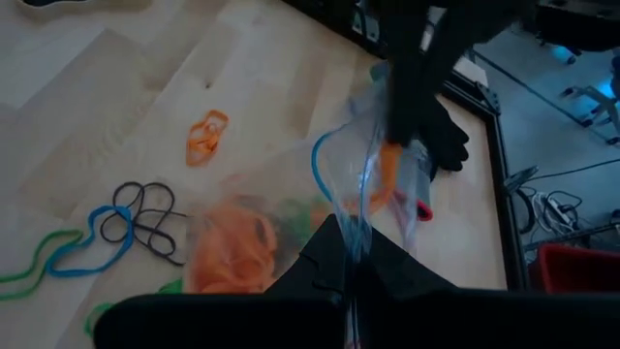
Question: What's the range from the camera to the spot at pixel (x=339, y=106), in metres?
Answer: 0.465

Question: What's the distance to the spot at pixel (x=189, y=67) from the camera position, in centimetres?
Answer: 37.9

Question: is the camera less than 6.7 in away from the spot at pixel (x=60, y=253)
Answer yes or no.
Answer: no

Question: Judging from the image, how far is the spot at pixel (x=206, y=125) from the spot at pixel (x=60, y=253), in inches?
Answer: 7.0

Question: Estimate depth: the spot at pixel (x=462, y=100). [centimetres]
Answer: 61.0

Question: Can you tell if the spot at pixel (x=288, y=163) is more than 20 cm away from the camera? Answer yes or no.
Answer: yes

